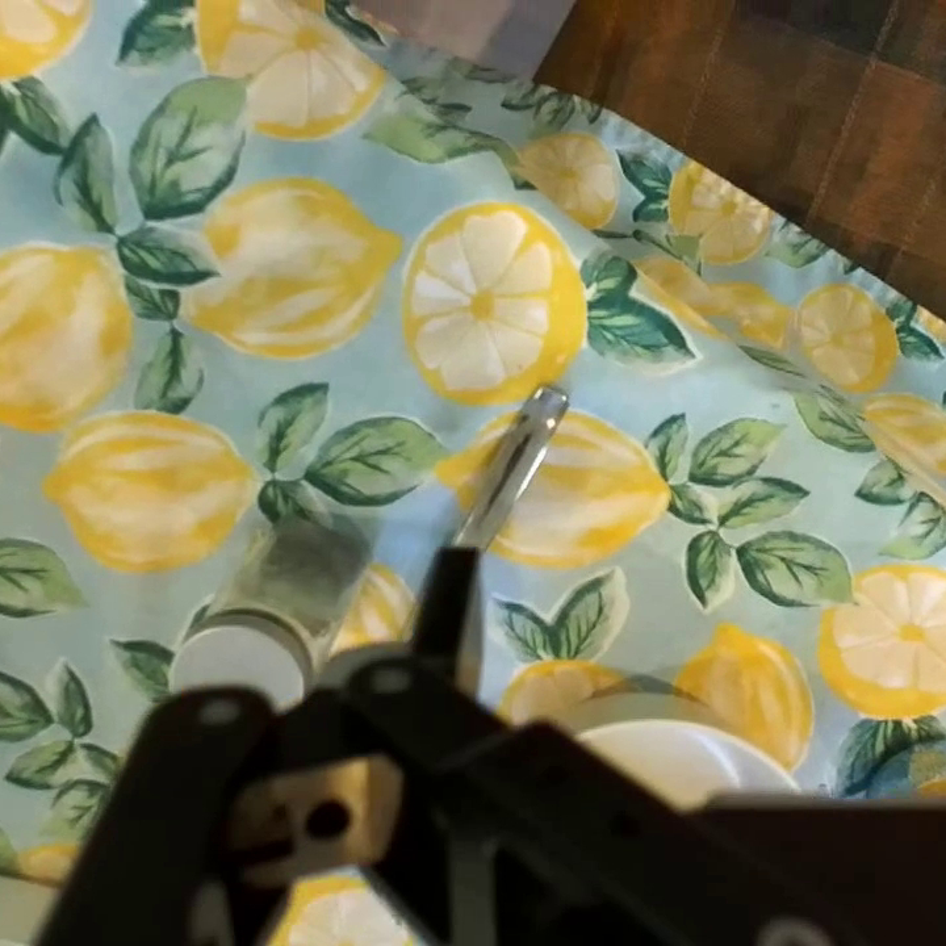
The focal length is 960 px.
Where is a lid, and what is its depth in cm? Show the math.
Pixel: (241, 652)
Endpoints: (180, 646), (306, 669)
Span in the image = √((306 - 180)² + (669 - 646)²) = 128 px
Actual span ≈ 3.9 cm
Depth = focal length · actual span / span in the image = 960 · 3.9 / 128 = 29.2 cm
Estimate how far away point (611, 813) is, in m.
0.086
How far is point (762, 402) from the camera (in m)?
0.391
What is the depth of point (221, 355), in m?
0.382
